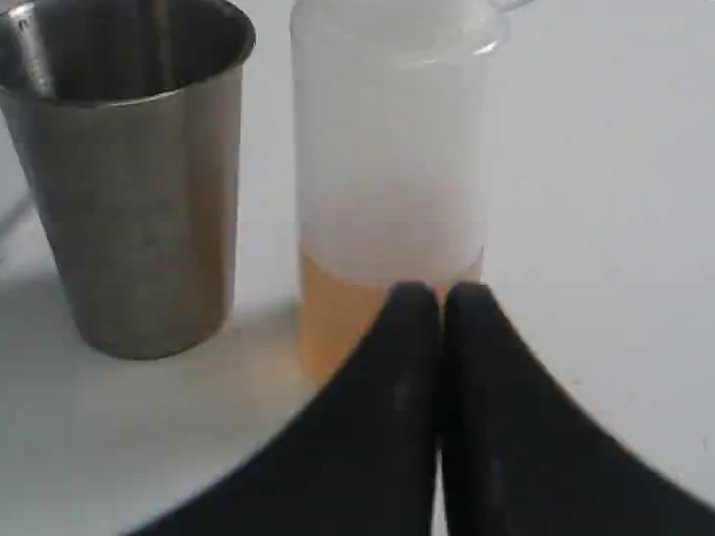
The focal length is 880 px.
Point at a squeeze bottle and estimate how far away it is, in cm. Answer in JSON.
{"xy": [393, 123], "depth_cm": 25.9}
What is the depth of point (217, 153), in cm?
30.3
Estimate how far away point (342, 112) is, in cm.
26.1
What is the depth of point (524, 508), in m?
0.067
